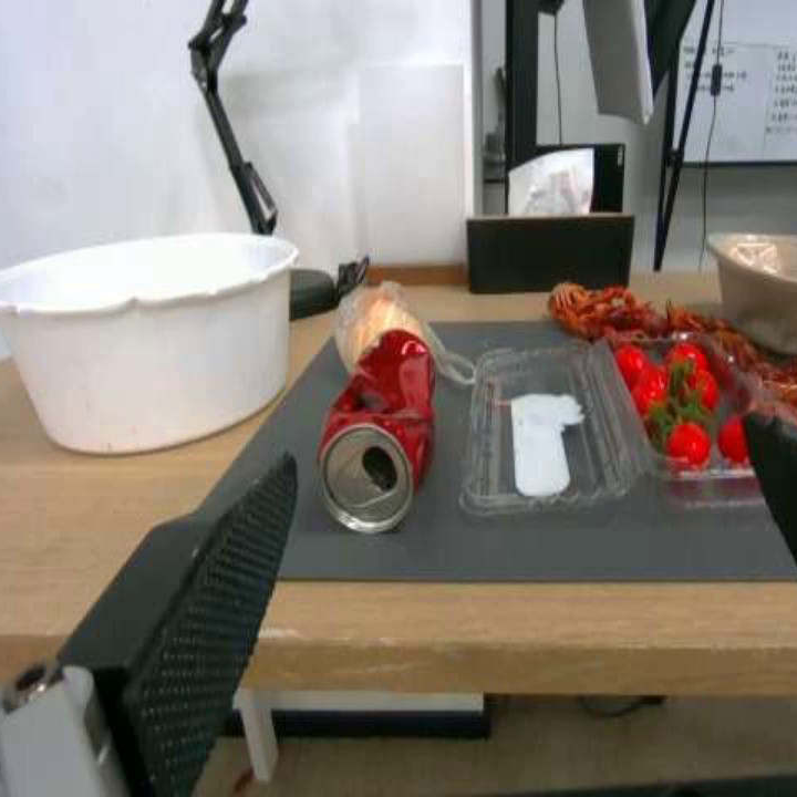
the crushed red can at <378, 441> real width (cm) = 6.4
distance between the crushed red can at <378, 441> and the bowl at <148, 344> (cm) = 19.5
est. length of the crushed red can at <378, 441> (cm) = 13.4
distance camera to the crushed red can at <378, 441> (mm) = 296
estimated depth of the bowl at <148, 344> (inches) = 14.7
